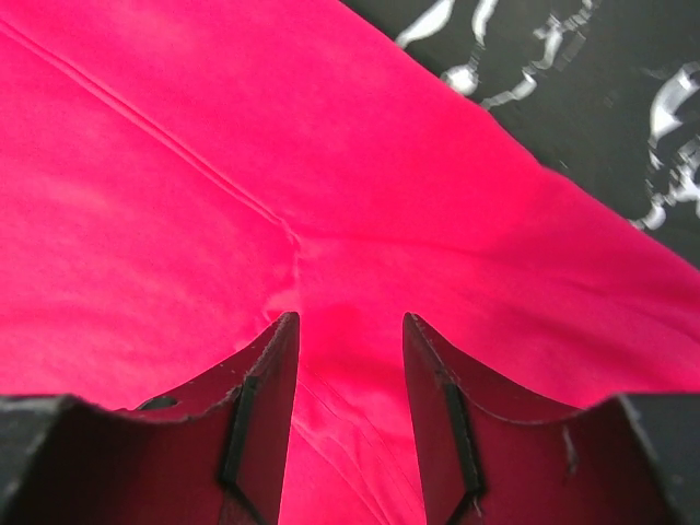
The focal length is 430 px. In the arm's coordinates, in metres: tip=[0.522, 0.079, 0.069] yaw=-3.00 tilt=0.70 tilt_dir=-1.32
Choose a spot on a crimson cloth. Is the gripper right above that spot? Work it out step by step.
Crimson cloth: pixel (220, 166)
Going straight down, the gripper lands at: (359, 290)
Gap right in the picture ≈ -0.065 m
Gap up in the picture ≈ 0.057 m
Picture right, in the arm's axes = (cos(yaw), sin(yaw)) = (cos(-3.00), sin(-3.00)) = (-0.990, -0.141)
Picture up, in the arm's axes = (-sin(yaw), cos(yaw)) = (0.141, -0.990)
Move = gap right × picture right + gap up × picture up = -0.065 × (-0.990, -0.141) + 0.057 × (0.141, -0.990) = (0.072, -0.047) m
New position = tip + move = (0.522, 0.079) + (0.072, -0.047) = (0.594, 0.032) m
Length of the move = √(0.072² + (-0.047)²) = 0.086 m
Lined up (within 0.02 m)? 0.086 ≥ 0.02, so no
